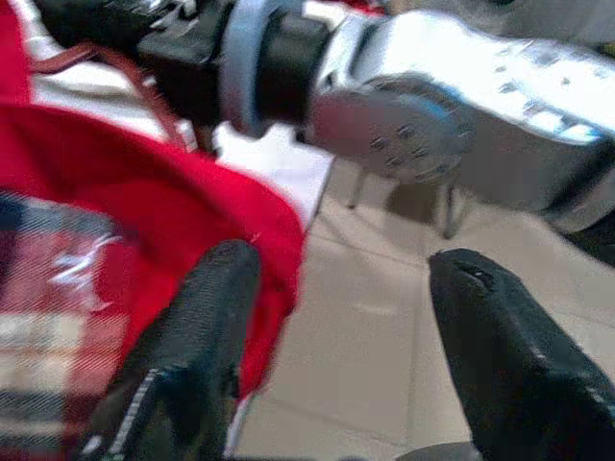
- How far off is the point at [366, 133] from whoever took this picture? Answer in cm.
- ~14.6 centimeters
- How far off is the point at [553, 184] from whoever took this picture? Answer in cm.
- ~14.0 centimeters
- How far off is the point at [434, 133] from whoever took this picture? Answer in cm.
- ~13.6 centimeters
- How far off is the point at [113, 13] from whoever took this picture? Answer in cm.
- ~15.6 centimeters
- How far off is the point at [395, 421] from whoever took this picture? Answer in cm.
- ~84.7 centimeters
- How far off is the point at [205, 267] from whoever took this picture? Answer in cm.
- ~8.2 centimeters
